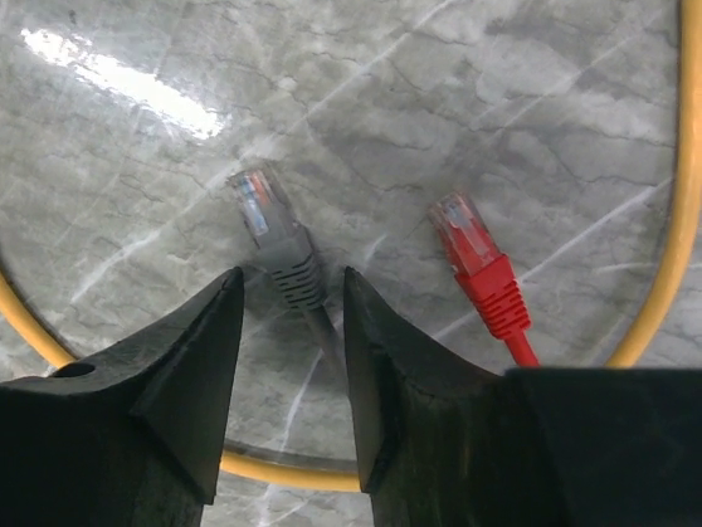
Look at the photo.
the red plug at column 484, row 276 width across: 1.4 cm.
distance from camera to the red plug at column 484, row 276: 13.4 cm.
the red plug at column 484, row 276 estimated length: 4.5 cm.
